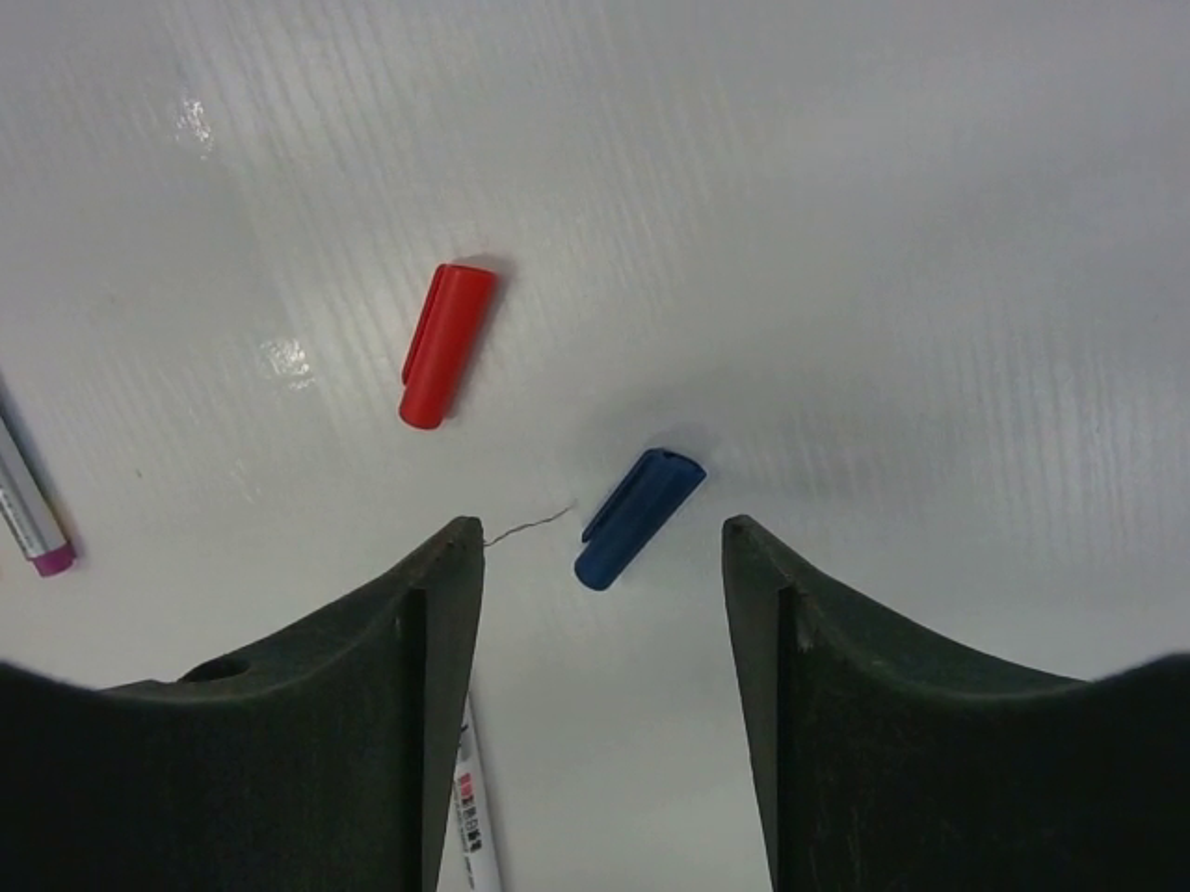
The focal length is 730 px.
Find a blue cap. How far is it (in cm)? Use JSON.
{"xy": [662, 478], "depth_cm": 17.1}
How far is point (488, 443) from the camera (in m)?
0.18
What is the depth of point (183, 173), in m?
0.17
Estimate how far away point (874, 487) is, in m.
0.17
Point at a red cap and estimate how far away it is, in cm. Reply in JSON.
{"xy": [452, 314], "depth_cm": 16.5}
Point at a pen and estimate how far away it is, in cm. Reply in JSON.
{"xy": [26, 511], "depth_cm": 20.9}
